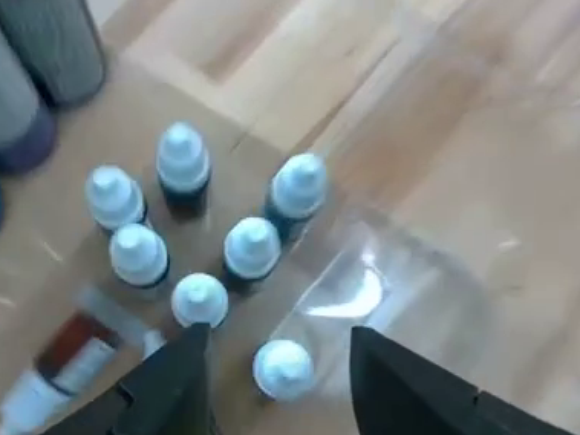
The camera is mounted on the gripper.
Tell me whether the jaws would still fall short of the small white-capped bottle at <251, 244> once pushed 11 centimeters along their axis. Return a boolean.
False
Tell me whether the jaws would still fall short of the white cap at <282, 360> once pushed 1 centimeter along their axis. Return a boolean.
True
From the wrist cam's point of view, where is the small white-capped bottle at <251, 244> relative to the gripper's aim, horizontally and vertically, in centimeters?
0.8 centimeters left and 1.1 centimeters up
